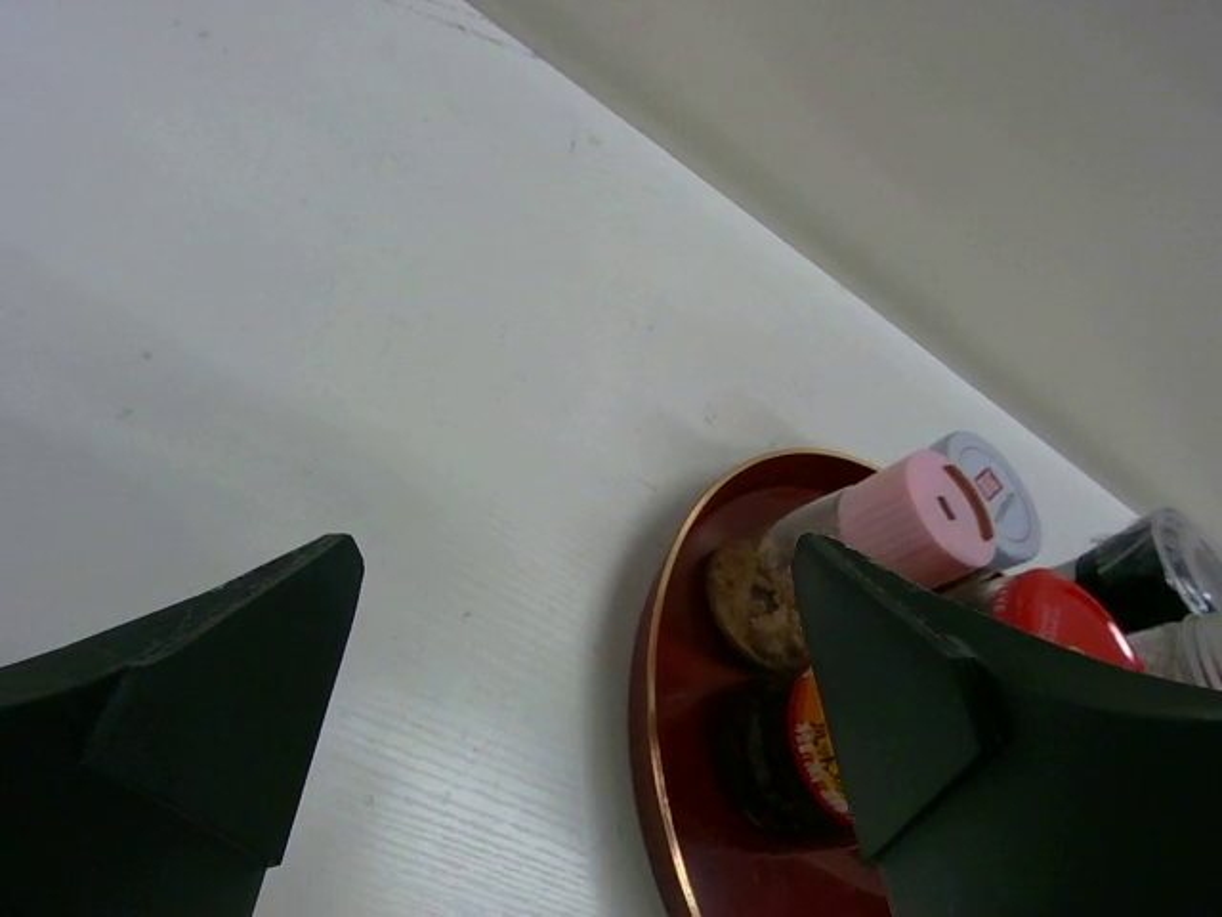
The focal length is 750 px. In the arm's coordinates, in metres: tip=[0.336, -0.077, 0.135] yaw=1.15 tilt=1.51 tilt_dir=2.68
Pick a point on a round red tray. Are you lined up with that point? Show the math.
Round red tray: at (718, 868)
Where the gripper would land if lowered straight down: (371, 712)
Gap right in the image: about 0.135 m
Gap up in the image: about -0.036 m
Image right, in the arm's axes = (cos(yaw), sin(yaw)) = (cos(1.15), sin(1.15)) = (0.408, 0.913)
Image up, in the arm's axes = (-sin(yaw), cos(yaw)) = (-0.913, 0.408)
Move = gap right * image right + gap up * image up = 0.135 * (0.408, 0.913) + (-0.036) * (-0.913, 0.408) = (0.088, 0.109) m
New position = tip + move = (0.336, -0.077) + (0.088, 0.109) = (0.424, 0.032) m
Length of the move = sqrt(0.088^2 + 0.109^2) = 0.140 m
Lined up (within 0.02 m)? 0.140 >= 0.02, so no
